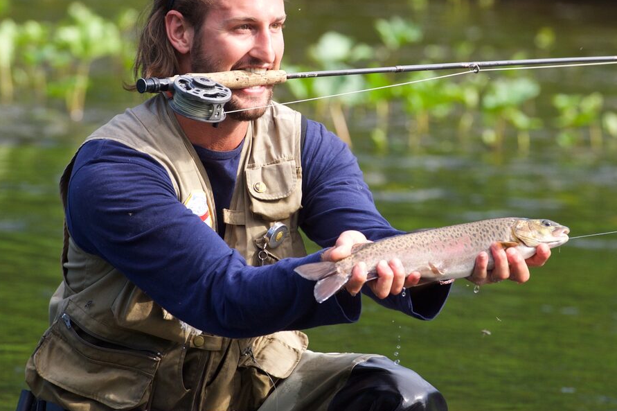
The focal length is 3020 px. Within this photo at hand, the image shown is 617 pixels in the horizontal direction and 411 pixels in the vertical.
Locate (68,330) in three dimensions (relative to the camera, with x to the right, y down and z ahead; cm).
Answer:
(-45, 23, 563)

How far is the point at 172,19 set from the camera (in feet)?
19.4

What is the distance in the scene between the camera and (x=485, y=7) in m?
27.7

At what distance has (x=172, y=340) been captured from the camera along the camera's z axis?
561 centimetres

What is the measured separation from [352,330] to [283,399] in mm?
4196

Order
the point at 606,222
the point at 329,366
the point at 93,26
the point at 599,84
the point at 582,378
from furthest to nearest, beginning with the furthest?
1. the point at 599,84
2. the point at 93,26
3. the point at 606,222
4. the point at 582,378
5. the point at 329,366

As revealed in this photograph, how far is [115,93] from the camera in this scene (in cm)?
1889

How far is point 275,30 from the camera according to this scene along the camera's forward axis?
591 cm

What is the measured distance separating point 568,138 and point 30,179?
3858 mm

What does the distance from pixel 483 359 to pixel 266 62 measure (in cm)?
371

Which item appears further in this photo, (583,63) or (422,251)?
(583,63)

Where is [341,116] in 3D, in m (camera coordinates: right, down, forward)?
(0.18, -0.49, 16.74)

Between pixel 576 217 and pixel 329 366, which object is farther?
pixel 576 217

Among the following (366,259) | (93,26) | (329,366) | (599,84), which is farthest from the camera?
(599,84)

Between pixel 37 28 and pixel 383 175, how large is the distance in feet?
13.6

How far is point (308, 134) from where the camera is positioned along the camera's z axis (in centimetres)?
612

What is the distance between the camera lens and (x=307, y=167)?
6.07 metres

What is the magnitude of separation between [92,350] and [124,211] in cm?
38

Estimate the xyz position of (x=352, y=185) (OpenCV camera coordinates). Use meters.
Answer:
(0.09, -0.04, 6.11)

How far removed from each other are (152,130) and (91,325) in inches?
15.4

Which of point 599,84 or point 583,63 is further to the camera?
point 599,84

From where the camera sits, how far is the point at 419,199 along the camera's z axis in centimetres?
1336

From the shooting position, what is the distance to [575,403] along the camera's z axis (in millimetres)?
8616
